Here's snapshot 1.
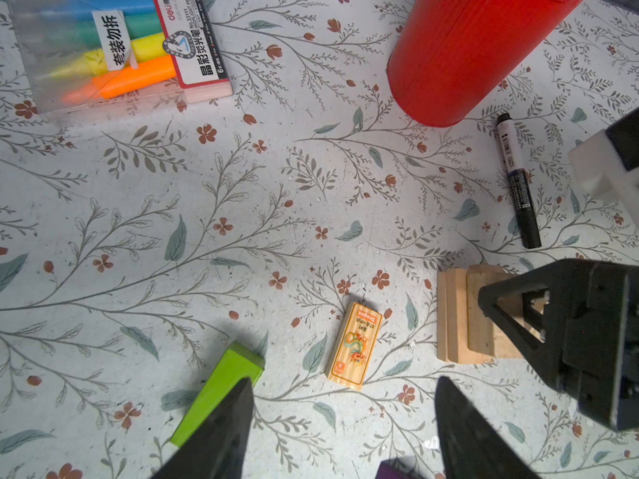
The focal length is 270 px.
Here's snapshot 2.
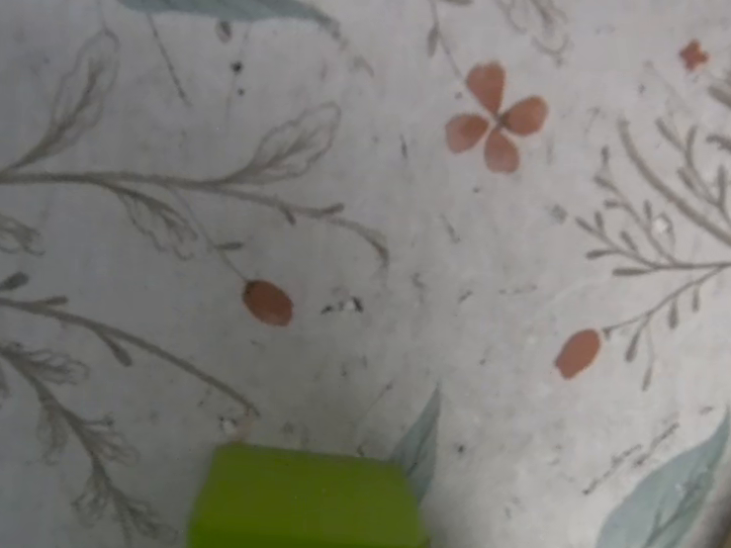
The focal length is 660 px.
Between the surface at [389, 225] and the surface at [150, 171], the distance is 0.036 m.
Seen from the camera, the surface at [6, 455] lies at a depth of 0.101 m.
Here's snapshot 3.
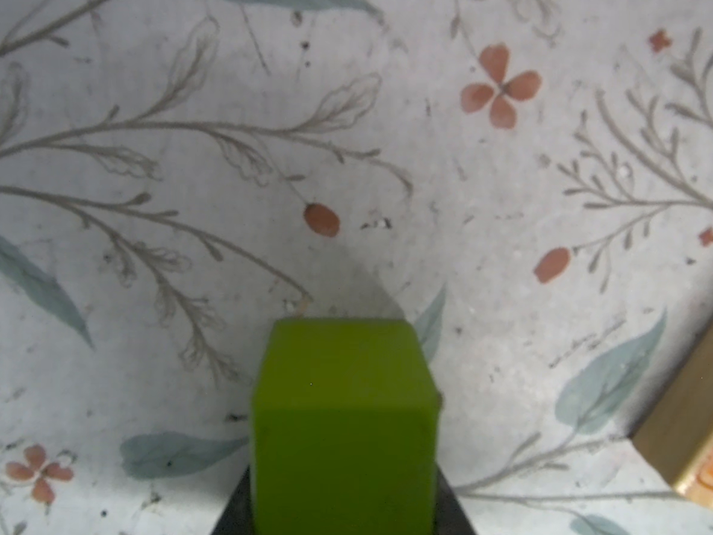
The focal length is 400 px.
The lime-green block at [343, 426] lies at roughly 0.064 m from the camera.
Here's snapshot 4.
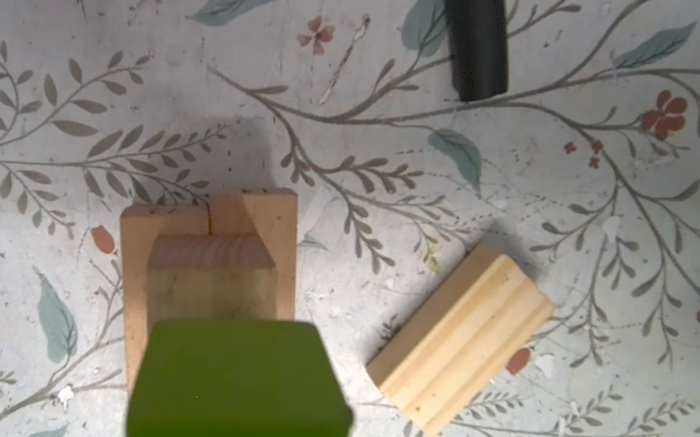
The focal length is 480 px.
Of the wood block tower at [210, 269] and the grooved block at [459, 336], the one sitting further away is the grooved block.
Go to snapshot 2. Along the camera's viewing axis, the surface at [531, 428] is 0.107 m out.
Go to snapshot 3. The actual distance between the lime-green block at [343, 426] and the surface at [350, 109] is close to 0.053 m.
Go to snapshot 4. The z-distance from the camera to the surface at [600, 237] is 0.202 m.
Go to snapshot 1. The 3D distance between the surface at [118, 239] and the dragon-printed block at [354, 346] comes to 0.200 m.
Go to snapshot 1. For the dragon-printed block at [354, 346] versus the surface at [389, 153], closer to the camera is the dragon-printed block at [354, 346].
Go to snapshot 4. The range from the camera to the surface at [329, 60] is 0.159 m.
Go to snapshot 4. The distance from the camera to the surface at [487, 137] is 0.181 m.
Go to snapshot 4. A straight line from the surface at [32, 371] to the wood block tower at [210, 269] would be 0.098 m long.
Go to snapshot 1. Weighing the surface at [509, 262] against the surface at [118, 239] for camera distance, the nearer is the surface at [118, 239].
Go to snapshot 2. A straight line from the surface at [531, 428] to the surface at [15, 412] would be 0.081 m long.
